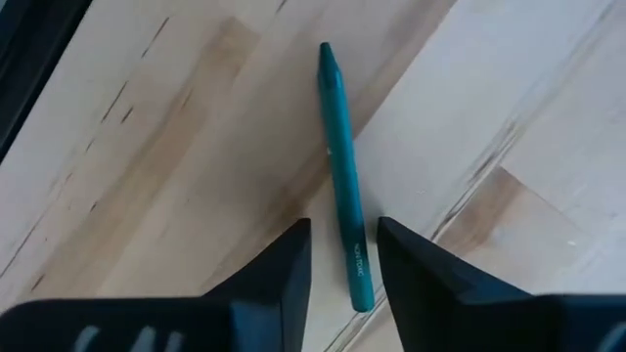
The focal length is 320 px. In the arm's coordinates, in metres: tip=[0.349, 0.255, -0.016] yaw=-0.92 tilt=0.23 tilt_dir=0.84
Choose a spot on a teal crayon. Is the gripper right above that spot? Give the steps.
Teal crayon: at (340, 167)
Spot straight below the gripper: (349, 230)
Offset right in the picture: about -0.004 m
Offset up in the picture: about 0.023 m
Picture right, in the arm's axes = (cos(yaw), sin(yaw)) = (cos(-0.92), sin(-0.92)) = (0.606, -0.796)
Picture up, in the arm's axes = (-sin(yaw), cos(yaw)) = (0.796, 0.606)
Move = offset right * picture right + offset up * picture up = -0.004 * (0.606, -0.796) + 0.023 * (0.796, 0.606) = (0.016, 0.017) m
Goal = tip + move = (0.349, 0.255) + (0.016, 0.017) = (0.365, 0.272) m
Distance to move = sqrt(0.016^2 + 0.017^2) = 0.023 m
Lined up (within 0.02 m)? 0.023 >= 0.02, so no
